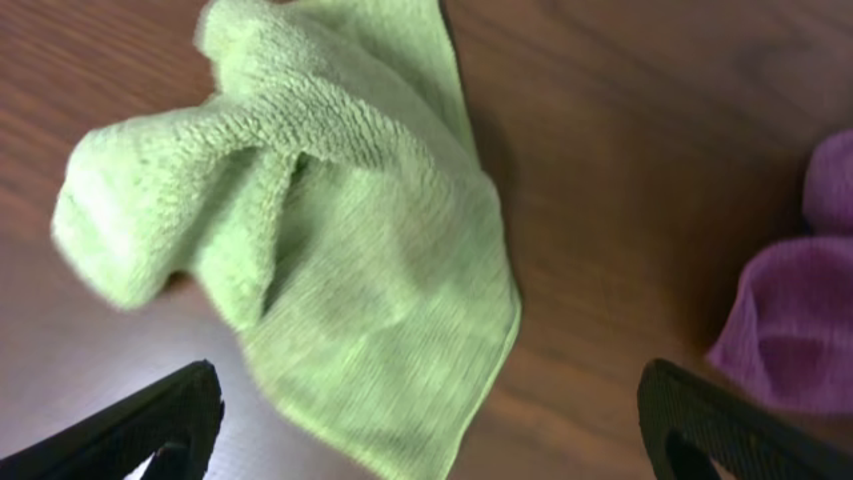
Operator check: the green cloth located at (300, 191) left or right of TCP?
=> left
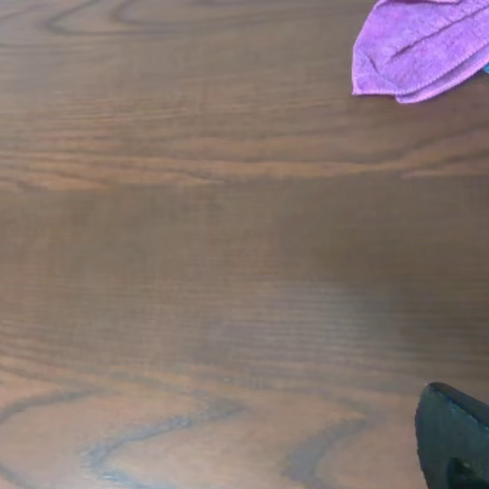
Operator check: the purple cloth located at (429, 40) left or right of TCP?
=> right
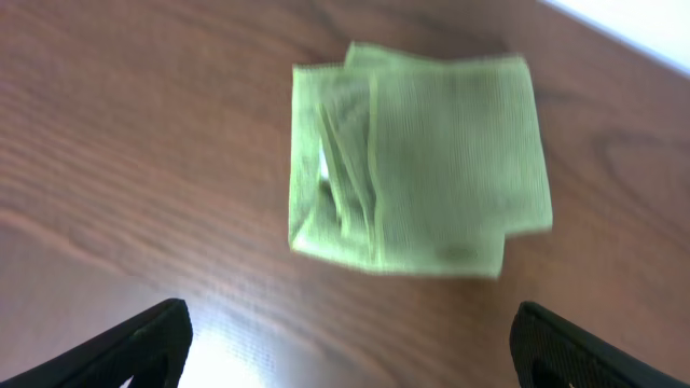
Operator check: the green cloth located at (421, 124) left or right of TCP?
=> right
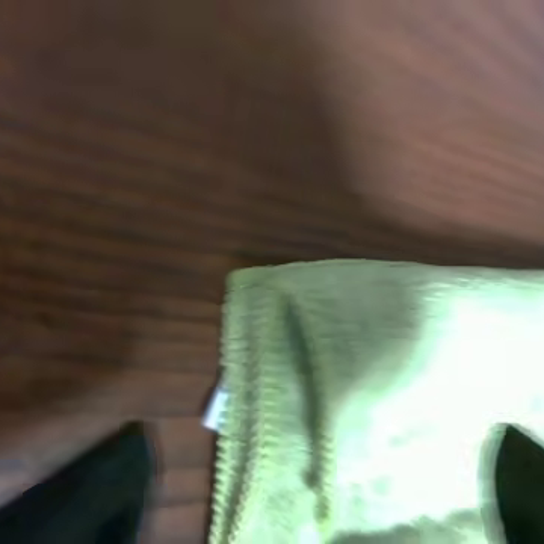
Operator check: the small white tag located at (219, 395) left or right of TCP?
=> left
